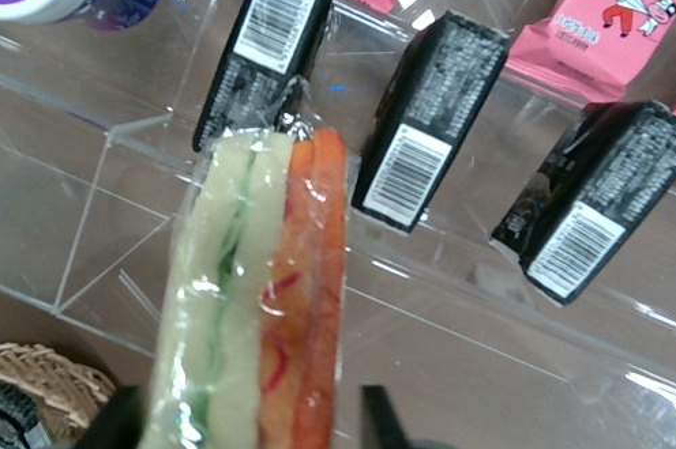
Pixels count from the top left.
Could you tell me the side and height adjustment to line the gripper up with the small black packet located at <613, 163> in mm?
=> right by 121 millimetres, up by 70 millimetres
How much reach is still needed along the approach axis to get level with the small black packet located at <613, 163> in mm?
=> about 34 millimetres
